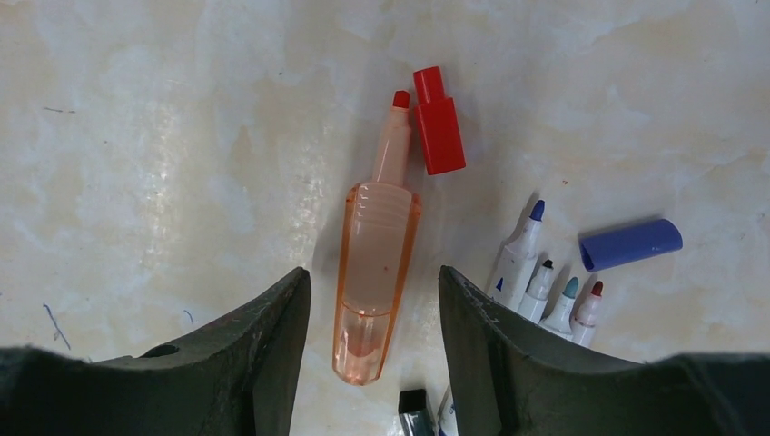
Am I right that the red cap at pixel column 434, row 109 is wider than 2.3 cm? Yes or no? no
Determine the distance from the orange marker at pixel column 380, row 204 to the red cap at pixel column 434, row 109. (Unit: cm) 3.6
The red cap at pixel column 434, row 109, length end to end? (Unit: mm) 34
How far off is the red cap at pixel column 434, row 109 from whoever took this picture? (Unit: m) 0.127
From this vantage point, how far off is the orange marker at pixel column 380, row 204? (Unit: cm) 13.4
